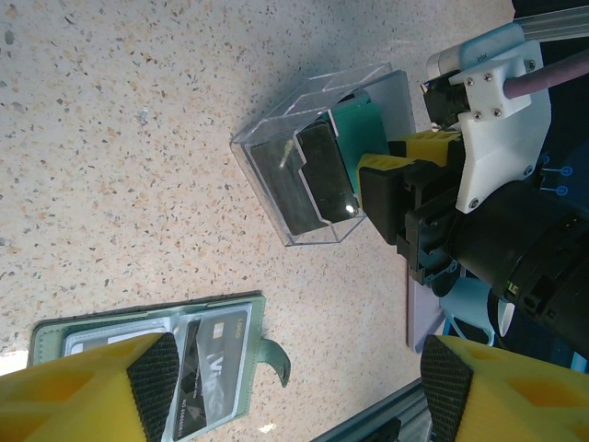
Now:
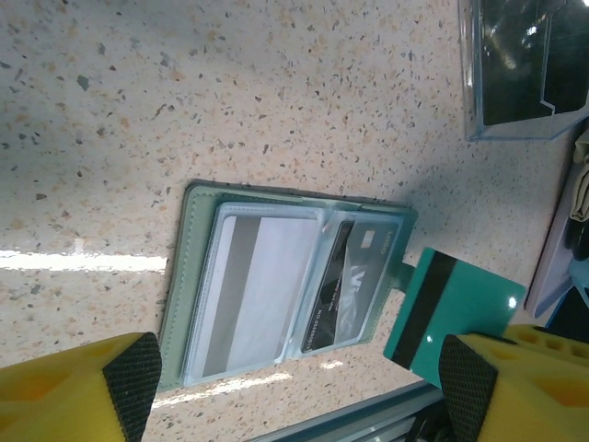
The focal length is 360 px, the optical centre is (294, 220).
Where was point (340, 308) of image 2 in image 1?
[205, 393]
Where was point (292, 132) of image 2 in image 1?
[129, 264]
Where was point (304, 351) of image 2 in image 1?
[176, 439]
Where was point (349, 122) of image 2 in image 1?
[181, 245]
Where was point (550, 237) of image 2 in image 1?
[410, 283]
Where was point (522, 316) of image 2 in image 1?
[408, 353]
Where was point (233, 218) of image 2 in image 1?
[80, 345]
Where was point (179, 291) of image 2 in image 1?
hidden
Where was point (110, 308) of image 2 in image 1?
out of view
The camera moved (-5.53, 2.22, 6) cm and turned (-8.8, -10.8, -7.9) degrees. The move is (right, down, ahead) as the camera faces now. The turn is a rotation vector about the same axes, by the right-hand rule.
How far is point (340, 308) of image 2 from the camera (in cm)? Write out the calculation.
Match in image 1: (205, 393)
Lens distortion: small
With the camera's turn undone = (205, 393) rotated by (8.8, 10.8, 7.9) degrees = (260, 317)
Disparity in x = 260 - 340 = -80 px
Pixels from centre = 260 - 294 = -34 px
Depth = (focal length * move right - pixels from centre * move ahead) / disparity = (360 * (-5.53) - (-34) * 6) / (-80) = (-1990.8 - (-204)) / (-80) = -1786.8 / (-80) = 22.3 cm
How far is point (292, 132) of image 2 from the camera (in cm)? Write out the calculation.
Match in image 1: (129, 264)
Lens distortion: small
With the camera's turn undone = (129, 264) rotated by (8.8, 10.8, 7.9) degrees = (205, 190)
Disparity in x = 205 - 292 = -87 px
Pixels from centre = 205 - 294 = -89 px
Depth = (focal length * move right - pixels from centre * move ahead) / disparity = (360 * (-5.53) - (-89) * 6) / (-87) = (-1990.8 - (-534)) / (-87) = -1456.8 / (-87) = 16.7 cm
